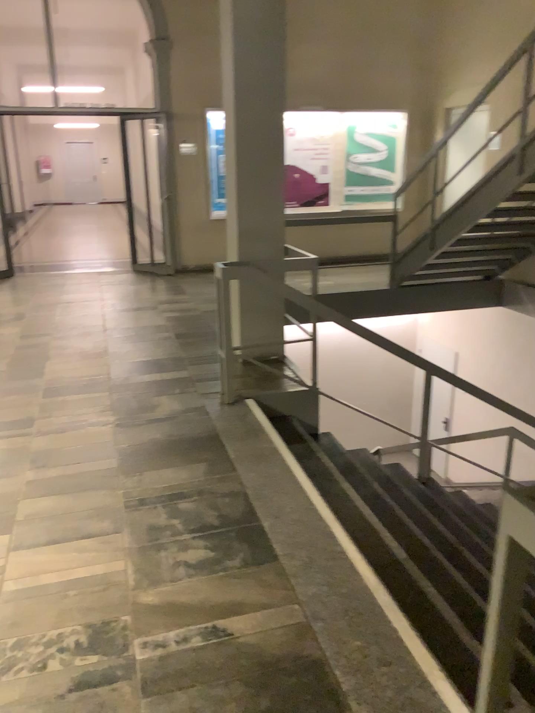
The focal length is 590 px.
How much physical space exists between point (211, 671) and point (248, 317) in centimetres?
289

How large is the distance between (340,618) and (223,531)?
66 cm

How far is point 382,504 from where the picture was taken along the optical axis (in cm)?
329

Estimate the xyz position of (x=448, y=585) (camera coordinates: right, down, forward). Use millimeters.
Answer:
(814, 1056, 2637)

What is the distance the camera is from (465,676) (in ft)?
6.22

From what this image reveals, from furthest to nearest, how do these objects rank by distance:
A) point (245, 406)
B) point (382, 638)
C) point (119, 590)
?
point (245, 406), point (119, 590), point (382, 638)

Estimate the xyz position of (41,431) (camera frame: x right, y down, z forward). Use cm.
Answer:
(-131, 48, 344)

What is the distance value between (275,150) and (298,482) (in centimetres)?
246

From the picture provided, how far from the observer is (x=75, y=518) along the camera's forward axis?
2.59 metres

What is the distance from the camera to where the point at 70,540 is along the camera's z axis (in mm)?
2436

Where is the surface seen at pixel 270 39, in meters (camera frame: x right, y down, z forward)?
(0.03, -2.10, 3.99)

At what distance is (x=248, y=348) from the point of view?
14.4ft

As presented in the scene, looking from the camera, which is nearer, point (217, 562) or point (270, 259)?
point (217, 562)

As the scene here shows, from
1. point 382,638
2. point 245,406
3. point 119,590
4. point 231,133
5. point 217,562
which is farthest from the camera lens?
point 231,133

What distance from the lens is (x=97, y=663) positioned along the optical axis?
72.3 inches

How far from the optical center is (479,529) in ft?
11.8

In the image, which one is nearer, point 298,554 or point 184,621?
point 184,621

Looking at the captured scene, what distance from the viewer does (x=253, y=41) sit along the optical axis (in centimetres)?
400

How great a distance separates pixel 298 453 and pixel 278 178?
6.76 ft

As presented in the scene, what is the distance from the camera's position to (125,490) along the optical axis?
281cm

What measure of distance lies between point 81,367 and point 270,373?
1460mm

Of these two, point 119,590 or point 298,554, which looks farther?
point 298,554

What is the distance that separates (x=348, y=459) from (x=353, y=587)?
5.62ft
